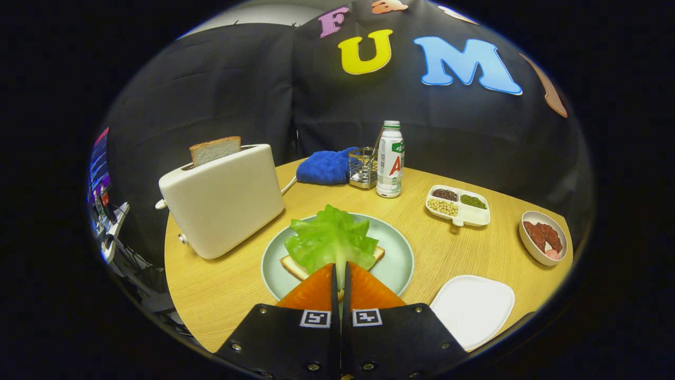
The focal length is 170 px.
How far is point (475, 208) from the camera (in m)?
0.313
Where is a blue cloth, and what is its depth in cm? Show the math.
Position in the image: (324, 168)
Edge pixels: (296, 171), (348, 165)
Apparent size = sqrt((348 - 296)^2 + (171 - 165)^2) = 52 px
True size ≈ 15.9 cm
Distance from the camera = focal length * true size / apparent size = 170 * 15.9 / 52 = 52.0 cm
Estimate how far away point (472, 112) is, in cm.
35.5
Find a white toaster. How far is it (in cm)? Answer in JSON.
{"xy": [223, 199], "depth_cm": 22.6}
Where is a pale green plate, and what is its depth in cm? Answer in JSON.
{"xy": [392, 269], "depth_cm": 21.0}
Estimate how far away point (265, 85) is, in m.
0.791
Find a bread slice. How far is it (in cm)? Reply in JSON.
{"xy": [209, 151], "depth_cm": 22.9}
